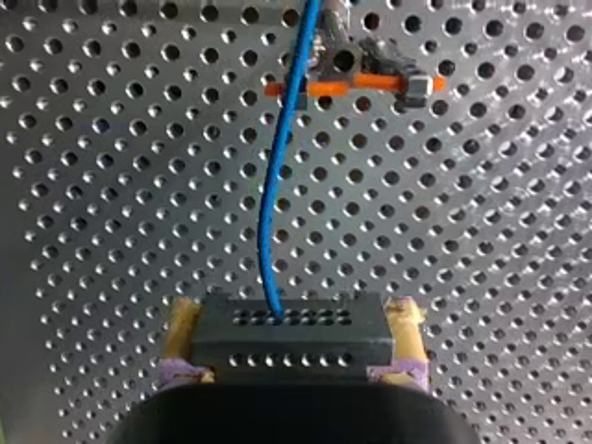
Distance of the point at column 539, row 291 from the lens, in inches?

13.2 inches

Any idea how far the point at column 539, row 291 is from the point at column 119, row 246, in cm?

25.2 centimeters

